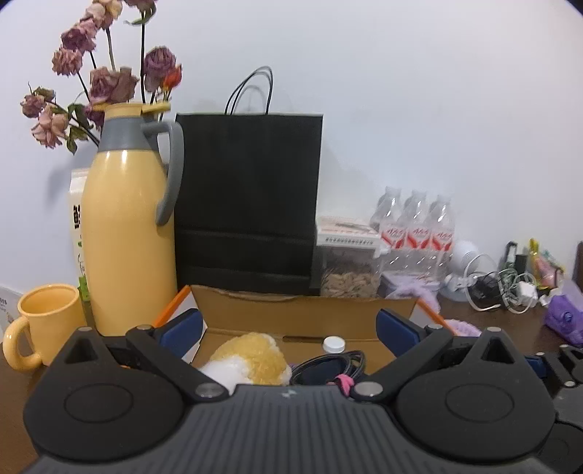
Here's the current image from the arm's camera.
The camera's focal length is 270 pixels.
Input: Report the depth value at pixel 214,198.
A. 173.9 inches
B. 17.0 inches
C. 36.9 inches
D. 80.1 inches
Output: B
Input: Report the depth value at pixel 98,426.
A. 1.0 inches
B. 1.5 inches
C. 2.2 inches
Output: B
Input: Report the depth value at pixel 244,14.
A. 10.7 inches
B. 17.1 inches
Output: B
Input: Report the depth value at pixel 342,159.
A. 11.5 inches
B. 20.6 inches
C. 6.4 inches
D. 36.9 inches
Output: B
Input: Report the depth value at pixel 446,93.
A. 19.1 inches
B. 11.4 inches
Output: A
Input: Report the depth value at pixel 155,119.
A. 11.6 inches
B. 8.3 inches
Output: A
